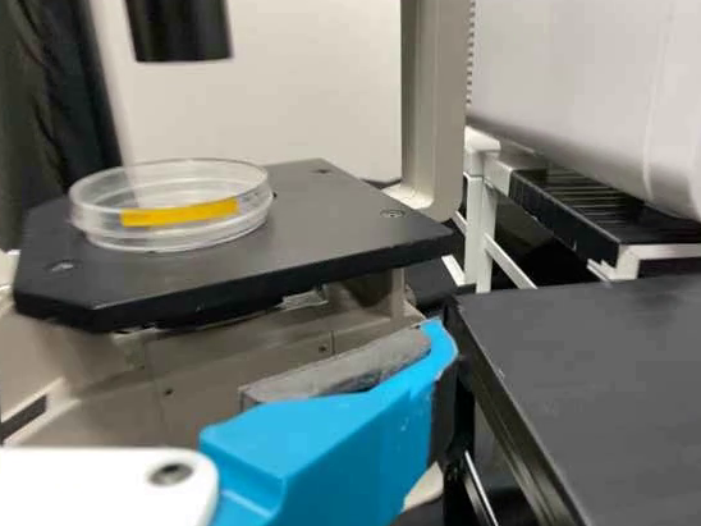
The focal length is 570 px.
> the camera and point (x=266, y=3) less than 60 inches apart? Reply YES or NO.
YES.
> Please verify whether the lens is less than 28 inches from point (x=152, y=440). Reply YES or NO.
YES.
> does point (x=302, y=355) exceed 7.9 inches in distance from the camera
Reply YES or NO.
YES.
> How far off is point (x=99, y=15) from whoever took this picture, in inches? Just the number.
32.0
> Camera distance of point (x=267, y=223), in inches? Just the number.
11.7
